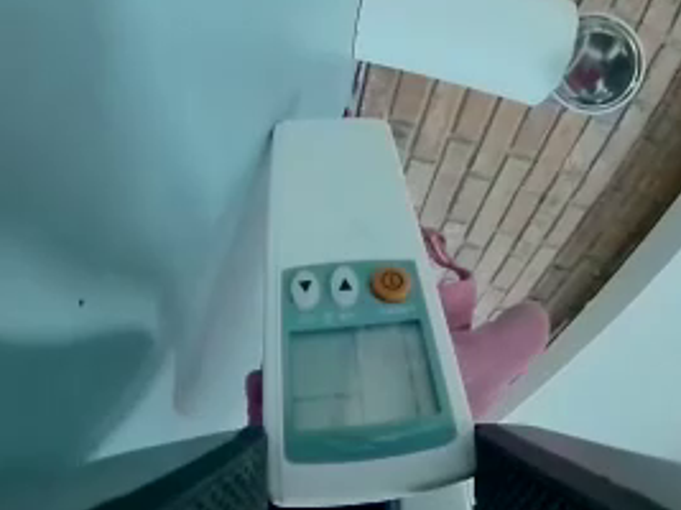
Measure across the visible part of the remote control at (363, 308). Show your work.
Real size ~ 4.7 cm
Edge pixels: (263, 316), (438, 303)
Apparent size = sqrt((438 - 263)**2 + (316 - 303)**2) = 175 px
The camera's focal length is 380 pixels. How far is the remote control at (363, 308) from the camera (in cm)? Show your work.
Depth = focal length * real size / apparent size = 380 * 4.7 / 175 = 10.2 cm
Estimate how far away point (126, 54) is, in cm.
6.8
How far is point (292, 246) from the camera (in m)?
0.11
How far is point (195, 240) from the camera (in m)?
0.13
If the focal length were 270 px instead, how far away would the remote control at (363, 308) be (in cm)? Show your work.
Depth = focal length * real size / apparent size = 270 * 4.7 / 175 = 7.3 cm
